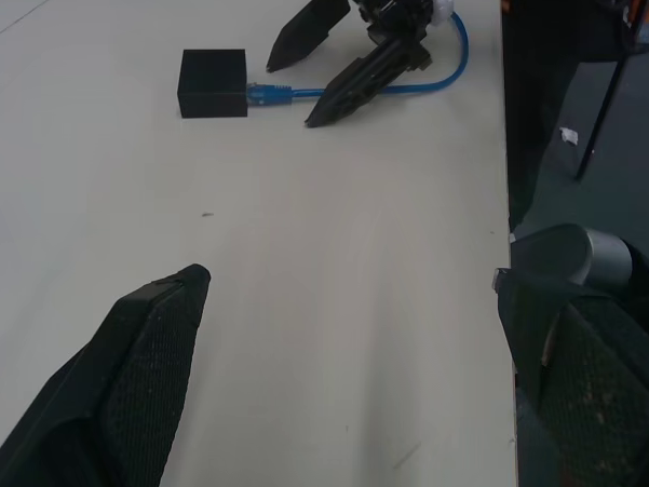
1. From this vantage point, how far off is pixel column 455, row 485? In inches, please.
~6.5 in
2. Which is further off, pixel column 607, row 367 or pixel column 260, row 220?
pixel column 260, row 220
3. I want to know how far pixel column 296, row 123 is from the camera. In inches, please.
~11.1 in
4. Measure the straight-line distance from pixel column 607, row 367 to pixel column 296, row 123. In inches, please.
~9.7 in
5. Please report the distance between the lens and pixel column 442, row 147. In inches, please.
~11.1 in
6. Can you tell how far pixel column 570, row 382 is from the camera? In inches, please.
~2.8 in
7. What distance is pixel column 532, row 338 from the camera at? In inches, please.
~3.3 in
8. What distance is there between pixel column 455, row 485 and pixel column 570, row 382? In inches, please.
~4.6 in
